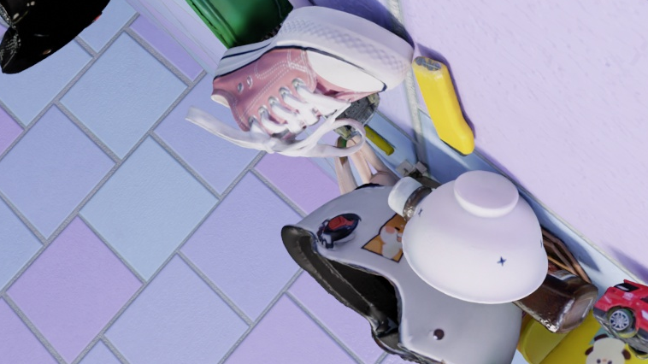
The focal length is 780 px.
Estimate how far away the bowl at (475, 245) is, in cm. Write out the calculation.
Edges: (402, 238), (543, 239)
True size parallel to the image plane ≈ 11.2 cm
Size in pixels = √((543 − 402)² + (239 − 238)²) = 141 px
Depth = focal length × true size / size in pixels = 780 × 11.2 / 141 = 62.0 cm
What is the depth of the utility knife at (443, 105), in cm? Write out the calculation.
Edges: (425, 56), (464, 155)
True size parallel to the image plane ≈ 7.4 cm
Size in pixels = √((464 − 425)² + (155 − 56)²) = 106 px
Depth = focal length × true size / size in pixels = 780 × 7.4 / 106 = 54.5 cm
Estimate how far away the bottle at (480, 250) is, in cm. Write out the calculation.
Edges: (393, 186), (591, 309)
True size parallel to the image plane ≈ 20.5 cm
Size in pixels = √((591 − 393)² + (309 − 186)²) = 233 px
Depth = focal length × true size / size in pixels = 780 × 20.5 / 233 = 68.6 cm
